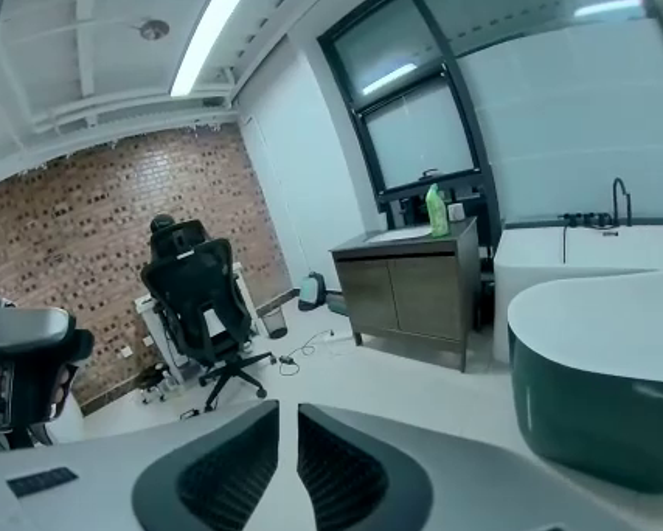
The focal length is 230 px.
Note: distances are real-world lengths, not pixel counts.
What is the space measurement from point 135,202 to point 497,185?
306.4cm

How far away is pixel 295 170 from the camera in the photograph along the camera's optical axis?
2297 mm

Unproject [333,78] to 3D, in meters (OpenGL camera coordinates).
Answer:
(0.067, 1.702, -1.871)

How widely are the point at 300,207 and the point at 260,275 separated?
970 millimetres

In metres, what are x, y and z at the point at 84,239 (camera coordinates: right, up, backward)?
(-2.175, 0.296, -1.417)

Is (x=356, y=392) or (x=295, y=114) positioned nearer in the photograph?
(x=356, y=392)

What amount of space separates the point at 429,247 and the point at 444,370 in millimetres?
709

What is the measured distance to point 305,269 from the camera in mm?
2810

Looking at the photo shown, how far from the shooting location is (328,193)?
213.8 cm

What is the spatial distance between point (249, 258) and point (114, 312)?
157.1 centimetres

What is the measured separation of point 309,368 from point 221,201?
2.037 metres

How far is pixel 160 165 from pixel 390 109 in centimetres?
223.7

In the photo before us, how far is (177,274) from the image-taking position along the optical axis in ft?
3.534

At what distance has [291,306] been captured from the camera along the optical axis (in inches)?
110.03

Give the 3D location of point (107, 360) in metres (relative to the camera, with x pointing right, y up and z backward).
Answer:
(-2.073, -0.868, -1.481)

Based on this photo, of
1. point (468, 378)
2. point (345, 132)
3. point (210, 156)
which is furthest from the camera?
point (210, 156)

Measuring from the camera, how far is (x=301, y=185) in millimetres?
2318

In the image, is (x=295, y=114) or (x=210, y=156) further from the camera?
(x=210, y=156)

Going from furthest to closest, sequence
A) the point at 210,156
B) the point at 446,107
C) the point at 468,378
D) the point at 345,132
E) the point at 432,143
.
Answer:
1. the point at 210,156
2. the point at 345,132
3. the point at 432,143
4. the point at 446,107
5. the point at 468,378

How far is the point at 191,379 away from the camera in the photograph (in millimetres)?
1641

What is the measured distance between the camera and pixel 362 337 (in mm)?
1754

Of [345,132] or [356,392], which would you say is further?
[345,132]

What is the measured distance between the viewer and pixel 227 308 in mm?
1299
